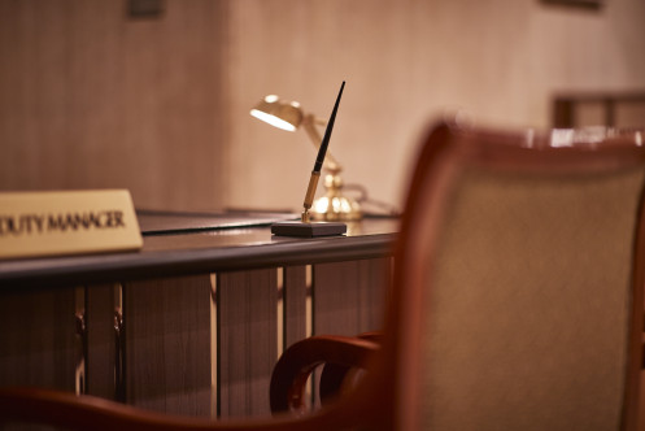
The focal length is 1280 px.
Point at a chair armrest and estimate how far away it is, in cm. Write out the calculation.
Location: (312, 360)
Opposite edges: (270, 392), (374, 332)
Size in pixels = sqrt((374 - 270)^2 + (392 - 332)^2) = 120 px
Physical size: about 18.5 cm
Distance = focal length * physical size / size in pixels = 1280 * 18.5 / 120 = 197.3 cm
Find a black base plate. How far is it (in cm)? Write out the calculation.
Location: (308, 229)
Opposite edges: (271, 229), (345, 229)
Size in pixels = 345 - 271 = 74 px
Physical size: about 12.8 cm
Distance = focal length * physical size / size in pixels = 1280 * 12.8 / 74 = 221.4 cm
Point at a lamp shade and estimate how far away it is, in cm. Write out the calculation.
Location: (279, 113)
Opposite edges: (255, 107), (301, 118)
Size in pixels = sqrt((301 - 255)^2 + (118 - 107)^2) = 47 px
Physical size: about 9.7 cm
Distance = focal length * physical size / size in pixels = 1280 * 9.7 / 47 = 264.2 cm
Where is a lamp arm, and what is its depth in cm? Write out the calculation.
Location: (317, 142)
Opposite edges: (305, 116), (336, 172)
Size in pixels = sqrt((336 - 305)^2 + (172 - 116)^2) = 64 px
Physical size: about 13.2 cm
Distance = focal length * physical size / size in pixels = 1280 * 13.2 / 64 = 264.0 cm
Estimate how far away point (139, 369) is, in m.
2.198
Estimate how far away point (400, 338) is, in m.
1.579
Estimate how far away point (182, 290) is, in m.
2.245
